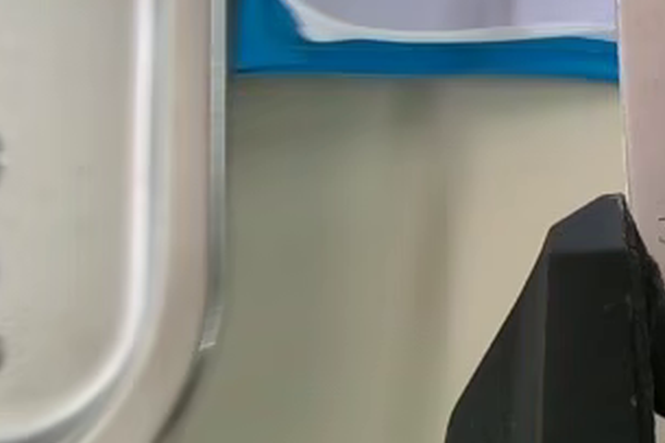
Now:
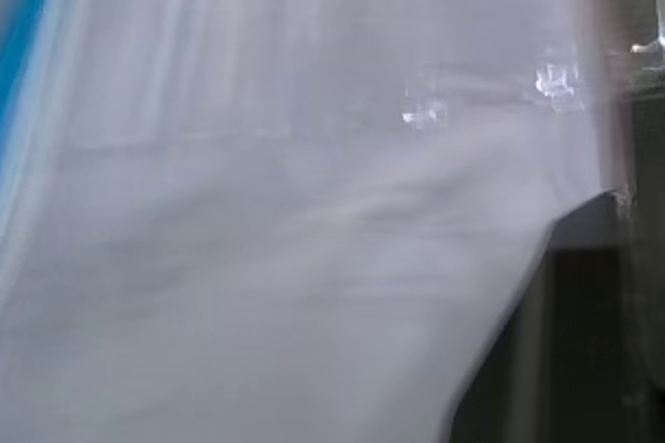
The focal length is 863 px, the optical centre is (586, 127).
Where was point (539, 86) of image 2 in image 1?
out of view
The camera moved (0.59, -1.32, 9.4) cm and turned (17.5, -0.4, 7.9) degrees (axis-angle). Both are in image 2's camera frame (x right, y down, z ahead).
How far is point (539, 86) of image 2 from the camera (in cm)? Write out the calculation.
Match in image 1: out of view, so can't triangulate
Depth by eye: about 11.2 cm
